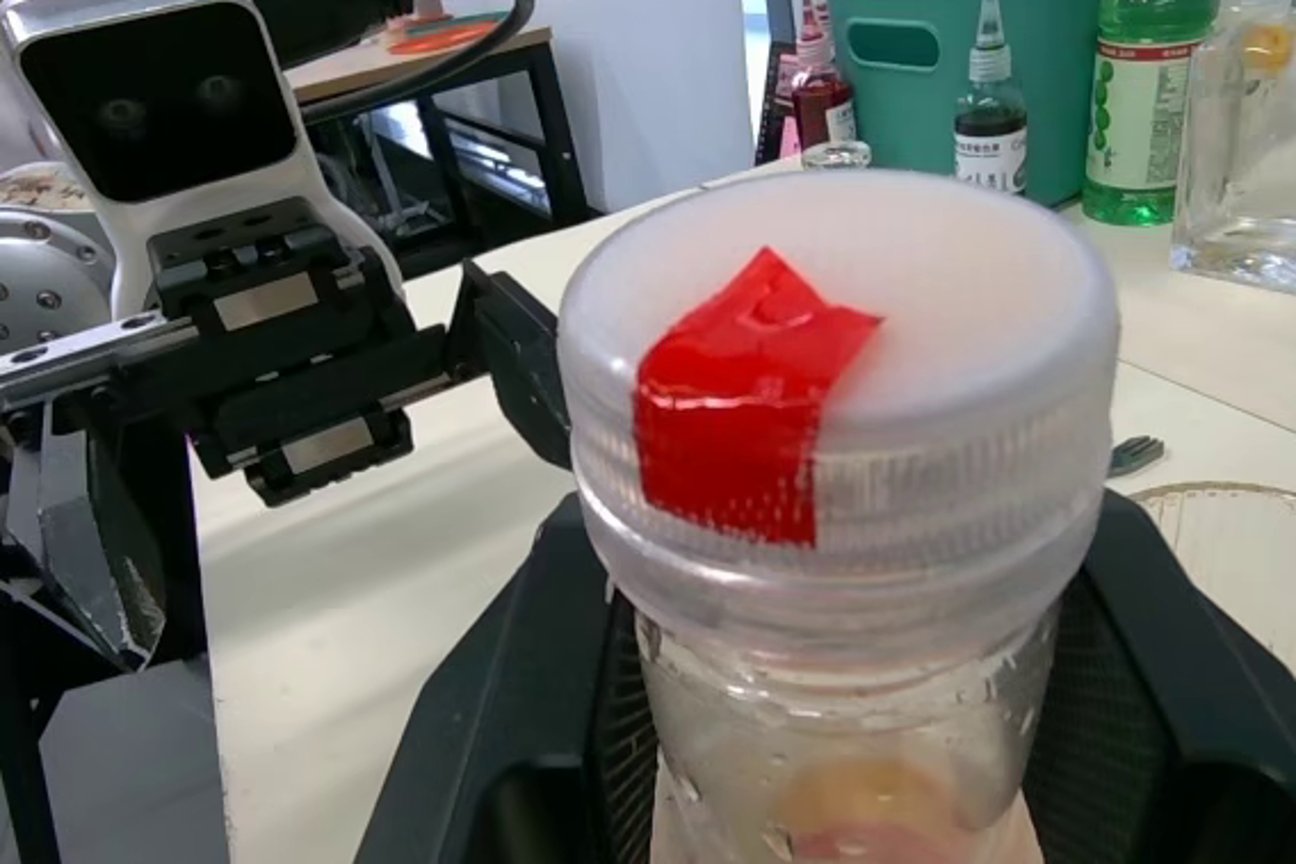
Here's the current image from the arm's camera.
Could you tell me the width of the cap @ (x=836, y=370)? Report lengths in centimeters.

3.6 centimeters

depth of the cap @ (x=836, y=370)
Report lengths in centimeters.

5.5 centimeters

